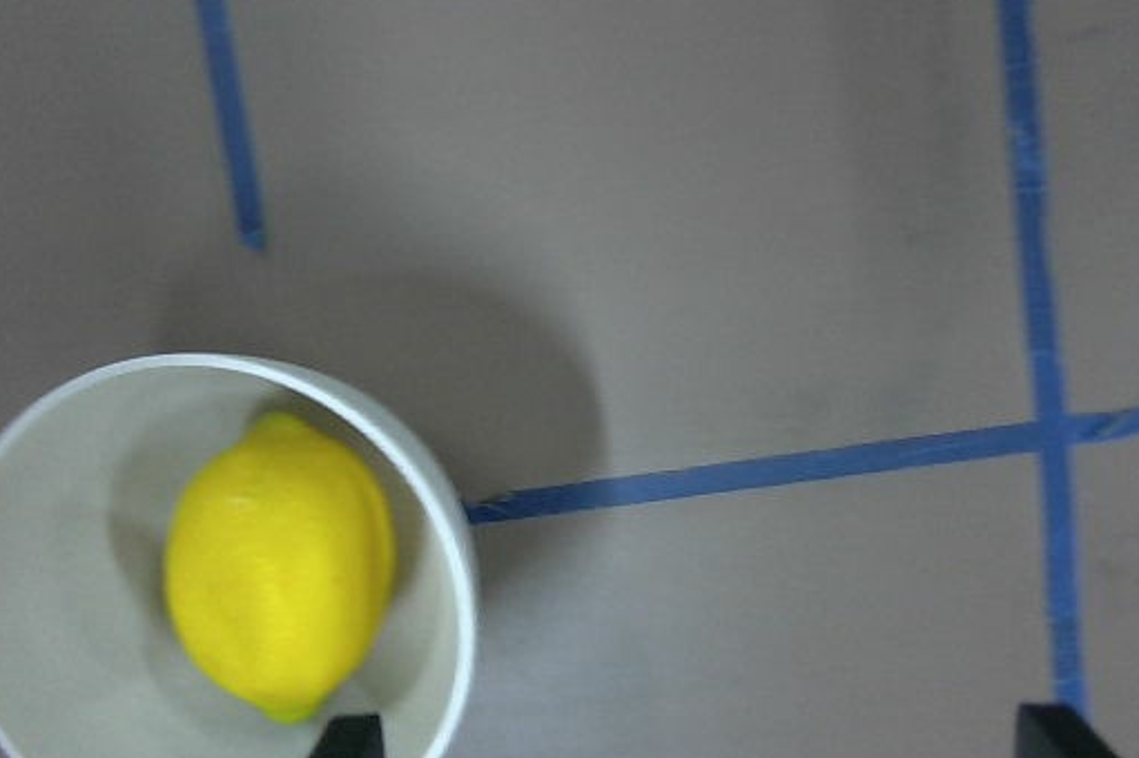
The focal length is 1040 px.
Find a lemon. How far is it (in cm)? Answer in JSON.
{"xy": [279, 571], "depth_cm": 32.3}
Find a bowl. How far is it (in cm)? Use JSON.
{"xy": [85, 687], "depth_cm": 34.2}
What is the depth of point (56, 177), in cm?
34.7
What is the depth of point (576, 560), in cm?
35.7
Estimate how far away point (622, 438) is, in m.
0.35
